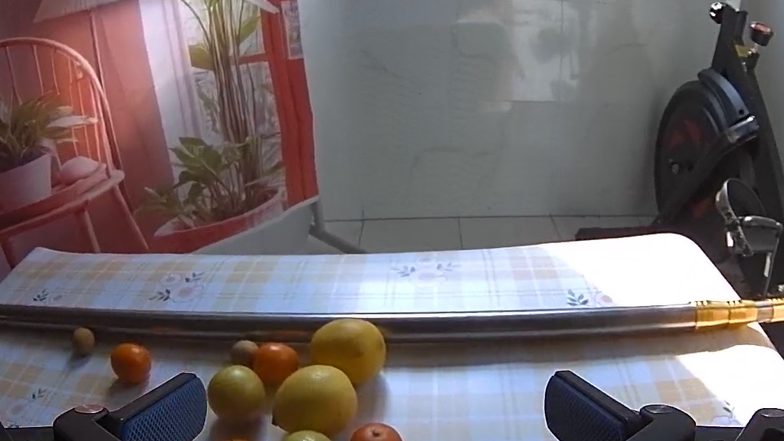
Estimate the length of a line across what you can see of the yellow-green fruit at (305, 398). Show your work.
Actual size ≈ 6.0 cm
Endpoints: (275, 395), (356, 403)
Apparent size = sqrt((356 - 275)^2 + (403 - 395)^2) = 81 px
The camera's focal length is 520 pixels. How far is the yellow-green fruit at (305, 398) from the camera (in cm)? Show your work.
Depth = focal length * actual size / apparent size = 520 * 6.0 / 81 = 38.5 cm
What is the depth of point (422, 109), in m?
1.455
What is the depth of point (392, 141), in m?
1.506
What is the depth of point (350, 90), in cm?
142.9
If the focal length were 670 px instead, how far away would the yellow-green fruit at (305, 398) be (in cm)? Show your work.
Depth = focal length * actual size / apparent size = 670 * 6.0 / 81 = 49.6 cm
